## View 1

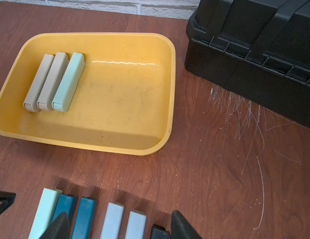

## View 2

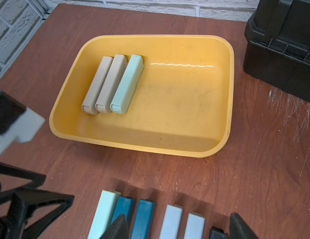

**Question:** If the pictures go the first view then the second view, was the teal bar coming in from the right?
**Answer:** no

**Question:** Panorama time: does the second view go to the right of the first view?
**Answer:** no

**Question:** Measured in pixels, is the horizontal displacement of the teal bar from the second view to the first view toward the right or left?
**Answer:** left

